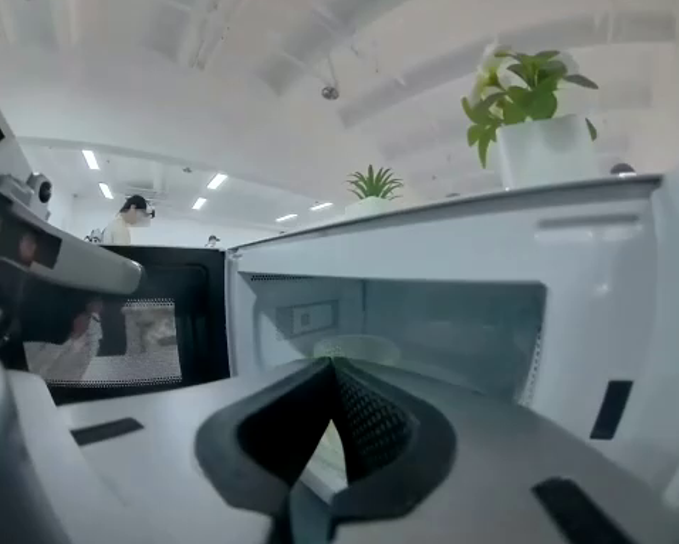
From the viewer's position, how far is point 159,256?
0.662 ft

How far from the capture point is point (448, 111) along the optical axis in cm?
263.1

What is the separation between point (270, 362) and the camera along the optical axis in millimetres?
299

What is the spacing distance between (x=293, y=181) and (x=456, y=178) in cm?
346.9

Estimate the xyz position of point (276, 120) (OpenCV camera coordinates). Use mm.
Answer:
(-928, -2218, 2628)

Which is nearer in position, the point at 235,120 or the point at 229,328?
the point at 229,328

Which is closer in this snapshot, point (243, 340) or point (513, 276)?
point (513, 276)

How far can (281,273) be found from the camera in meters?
0.176

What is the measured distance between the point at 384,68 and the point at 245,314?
3353 millimetres

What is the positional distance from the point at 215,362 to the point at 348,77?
3.422m

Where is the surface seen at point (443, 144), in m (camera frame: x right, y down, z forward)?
(1.935, -2.316, 3.314)

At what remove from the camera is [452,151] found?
3.425 metres

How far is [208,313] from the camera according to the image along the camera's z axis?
0.793 feet

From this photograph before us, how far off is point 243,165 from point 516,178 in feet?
10.042

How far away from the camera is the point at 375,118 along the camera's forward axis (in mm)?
3048

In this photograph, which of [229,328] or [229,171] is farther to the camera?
[229,171]

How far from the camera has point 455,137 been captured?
3.082 m

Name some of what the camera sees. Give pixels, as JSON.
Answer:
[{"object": "pale greenish cup", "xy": [355, 351]}]
